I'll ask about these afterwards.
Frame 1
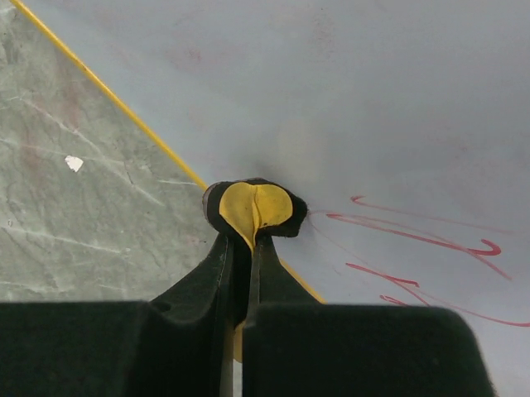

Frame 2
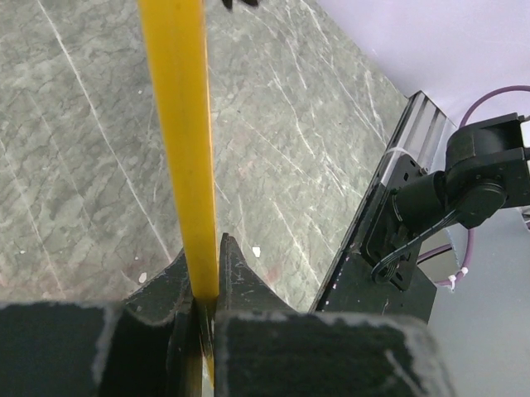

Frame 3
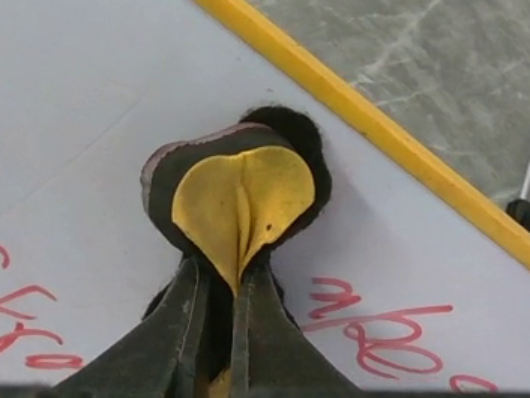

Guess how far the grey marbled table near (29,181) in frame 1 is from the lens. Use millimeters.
Somewhere near 205 mm.

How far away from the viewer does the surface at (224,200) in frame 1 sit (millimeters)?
127 mm from the camera.

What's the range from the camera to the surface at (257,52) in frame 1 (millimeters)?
Somewhere near 194 mm.

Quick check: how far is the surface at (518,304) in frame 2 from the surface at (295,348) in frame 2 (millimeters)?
About 641 mm, straight-line.

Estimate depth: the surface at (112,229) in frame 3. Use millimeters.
168 mm, roughly.

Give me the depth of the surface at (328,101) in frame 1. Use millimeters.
Around 201 mm.

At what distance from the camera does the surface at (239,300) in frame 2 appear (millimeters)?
80 mm, roughly.

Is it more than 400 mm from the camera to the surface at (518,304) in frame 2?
yes

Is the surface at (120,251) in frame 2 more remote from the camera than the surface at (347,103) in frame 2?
no

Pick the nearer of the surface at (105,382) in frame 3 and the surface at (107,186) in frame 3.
It looks like the surface at (105,382) in frame 3 is nearer.

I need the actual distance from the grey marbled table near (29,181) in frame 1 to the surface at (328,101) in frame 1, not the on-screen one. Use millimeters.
They're about 178 mm apart.

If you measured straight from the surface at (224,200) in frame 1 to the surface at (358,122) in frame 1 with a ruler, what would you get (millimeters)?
~112 mm

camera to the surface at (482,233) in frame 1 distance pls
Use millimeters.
Close to 223 mm.

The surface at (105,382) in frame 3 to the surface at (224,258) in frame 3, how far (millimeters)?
It's about 53 mm.

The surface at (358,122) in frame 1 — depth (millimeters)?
Looks like 205 mm.

